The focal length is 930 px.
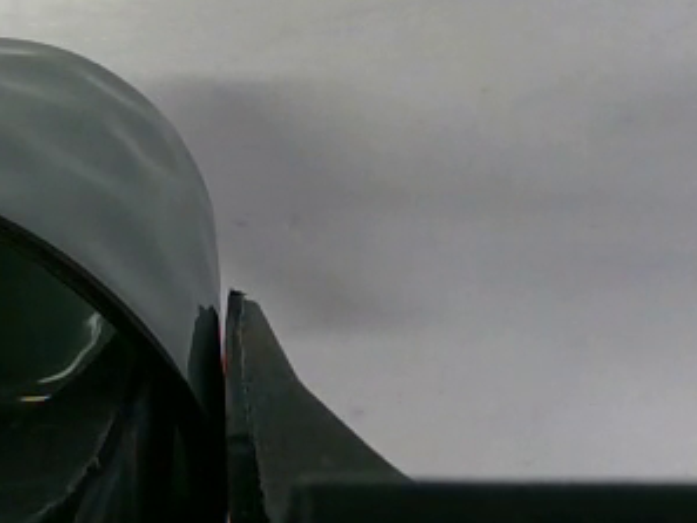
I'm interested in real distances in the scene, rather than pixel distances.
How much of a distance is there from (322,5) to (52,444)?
19.3cm

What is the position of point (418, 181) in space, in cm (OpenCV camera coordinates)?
(2.0, -2.3, 27.1)

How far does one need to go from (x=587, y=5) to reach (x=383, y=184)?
75 millimetres

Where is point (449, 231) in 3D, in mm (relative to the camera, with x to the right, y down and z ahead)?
(29, -9, 275)

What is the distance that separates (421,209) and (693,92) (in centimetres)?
8.2

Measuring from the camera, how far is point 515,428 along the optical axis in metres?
0.291

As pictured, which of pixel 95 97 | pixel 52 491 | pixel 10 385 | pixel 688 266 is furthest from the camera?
pixel 688 266

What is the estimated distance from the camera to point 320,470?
83 mm

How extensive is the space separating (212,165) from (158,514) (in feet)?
0.525

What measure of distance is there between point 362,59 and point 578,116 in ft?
0.207

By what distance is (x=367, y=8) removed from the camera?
25.8 centimetres

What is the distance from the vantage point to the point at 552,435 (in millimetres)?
292

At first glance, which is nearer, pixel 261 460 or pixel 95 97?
pixel 261 460

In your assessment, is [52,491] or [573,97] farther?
[573,97]

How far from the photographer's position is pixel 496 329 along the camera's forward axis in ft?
0.929

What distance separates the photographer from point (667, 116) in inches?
10.66

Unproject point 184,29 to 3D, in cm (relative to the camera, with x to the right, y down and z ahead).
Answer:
(-4.7, -6.6, 25.6)

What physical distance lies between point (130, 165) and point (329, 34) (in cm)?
13.5

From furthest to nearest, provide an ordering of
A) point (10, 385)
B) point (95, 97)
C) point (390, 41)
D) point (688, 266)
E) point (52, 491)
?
point (688, 266) → point (390, 41) → point (10, 385) → point (95, 97) → point (52, 491)

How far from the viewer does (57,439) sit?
8.8cm

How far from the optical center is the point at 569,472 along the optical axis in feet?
0.971

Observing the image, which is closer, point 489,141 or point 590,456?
point 489,141

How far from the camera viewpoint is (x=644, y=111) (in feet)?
0.885
